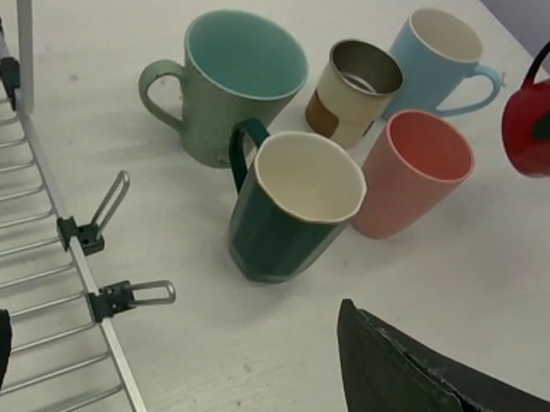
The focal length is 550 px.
If you covered the half of the photo that does show the red mug at (539, 156), which half would stay visible, left or right?

Left

Would the NumPy slice img[:, img.shape[1] // 2:] include the red mug at (539, 156)?

Yes

